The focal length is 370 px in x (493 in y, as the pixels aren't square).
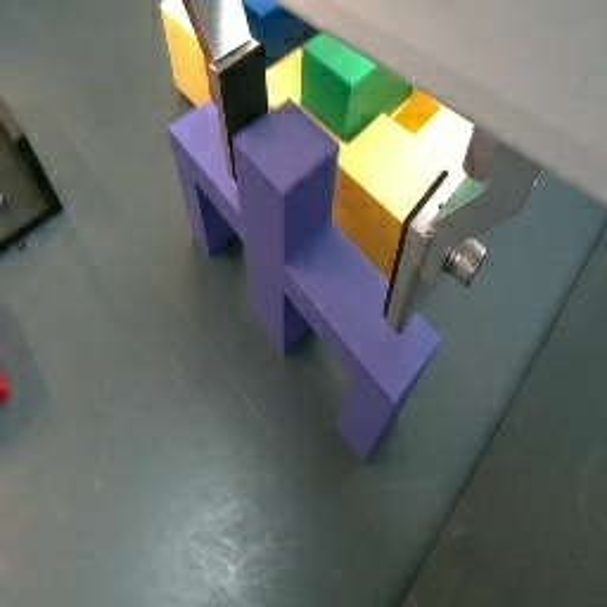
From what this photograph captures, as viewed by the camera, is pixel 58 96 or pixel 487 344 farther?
pixel 58 96

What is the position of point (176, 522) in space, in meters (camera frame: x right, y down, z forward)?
(-0.058, 0.080, 0.179)

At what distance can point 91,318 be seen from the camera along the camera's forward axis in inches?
8.78

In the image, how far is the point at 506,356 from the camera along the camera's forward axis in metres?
0.222

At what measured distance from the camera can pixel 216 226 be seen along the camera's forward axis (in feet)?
0.766

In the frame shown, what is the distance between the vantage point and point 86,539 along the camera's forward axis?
6.88 inches

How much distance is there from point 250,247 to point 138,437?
0.097 metres

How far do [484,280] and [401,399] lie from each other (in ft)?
0.432

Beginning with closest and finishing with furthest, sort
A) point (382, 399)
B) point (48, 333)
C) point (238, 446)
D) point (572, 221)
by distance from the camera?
point (382, 399), point (238, 446), point (48, 333), point (572, 221)

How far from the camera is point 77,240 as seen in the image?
247 millimetres

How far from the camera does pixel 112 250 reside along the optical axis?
0.244 m

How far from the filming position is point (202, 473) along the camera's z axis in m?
0.189

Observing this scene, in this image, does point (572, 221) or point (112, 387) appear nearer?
point (112, 387)

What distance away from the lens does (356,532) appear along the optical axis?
0.180 meters

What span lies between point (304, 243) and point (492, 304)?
0.144 m

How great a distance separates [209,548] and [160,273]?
0.422 ft

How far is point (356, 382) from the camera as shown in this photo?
15.5 cm

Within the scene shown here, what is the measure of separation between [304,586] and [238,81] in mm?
170

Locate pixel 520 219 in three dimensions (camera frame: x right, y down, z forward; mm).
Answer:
(163, -46, 268)

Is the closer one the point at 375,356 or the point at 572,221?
the point at 375,356

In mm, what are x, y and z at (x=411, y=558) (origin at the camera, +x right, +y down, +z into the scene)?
(55, 92, 176)

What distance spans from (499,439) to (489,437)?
0.016 meters

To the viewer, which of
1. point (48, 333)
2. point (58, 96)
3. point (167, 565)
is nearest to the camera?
point (167, 565)
